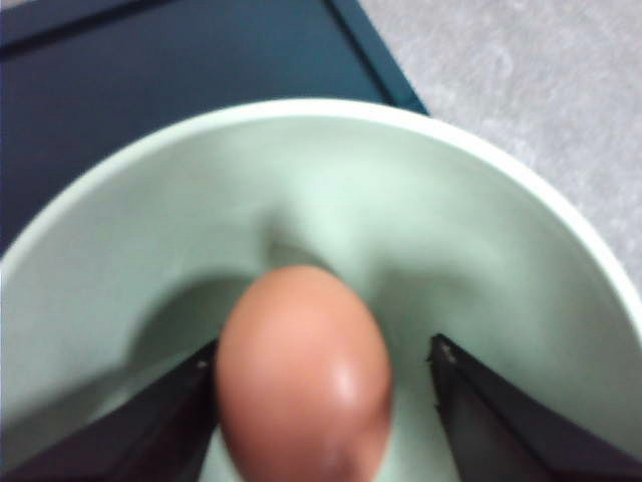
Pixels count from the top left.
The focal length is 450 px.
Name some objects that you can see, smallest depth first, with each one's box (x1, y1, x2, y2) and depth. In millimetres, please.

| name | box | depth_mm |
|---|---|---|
| brown egg | [215, 266, 391, 482] | 98 |
| light green bowl | [1, 99, 642, 482] | 109 |
| dark blue tray | [0, 0, 426, 251] | 149 |

